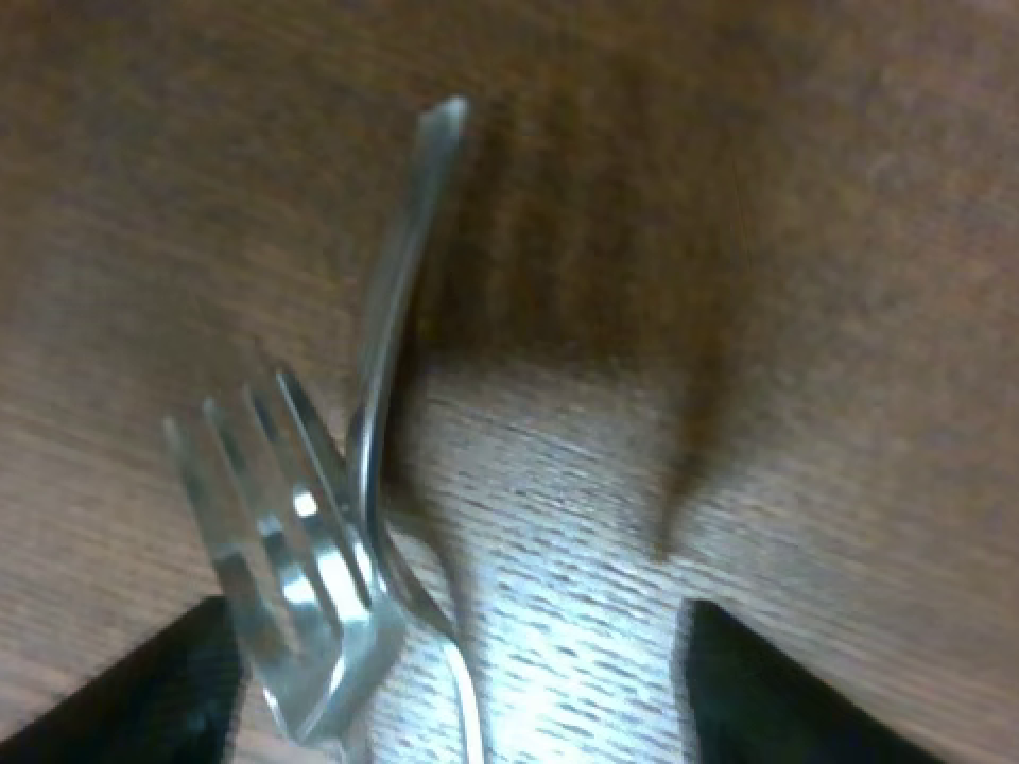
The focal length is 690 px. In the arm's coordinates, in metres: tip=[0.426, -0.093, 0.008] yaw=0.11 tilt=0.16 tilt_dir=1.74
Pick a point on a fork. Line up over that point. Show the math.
Fork: pixel (289, 574)
Going straight down, the gripper lands at: (452, 574)
Gap right in the picture ~ -0.026 m
Gap up in the picture ~ 0.001 m
Picture right, in the arm's axes = (cos(yaw), sin(yaw)) = (cos(0.11), sin(0.11)) = (0.994, 0.110)
Picture up, in the arm's axes = (-sin(yaw), cos(yaw)) = (-0.110, 0.994)
Move = gap right * picture right + gap up * picture up = -0.026 * (0.994, 0.110) + 0.001 * (-0.110, 0.994) = (-0.026, -0.002) m
New position = tip + move = (0.426, -0.093) + (-0.026, -0.002) = (0.400, -0.095) m
Length of the move = sqrt((-0.026)**2 + (-0.002)**2) = 0.026 m
Lined up already (within 0.02 m)? 0.026 >= 0.02, so no
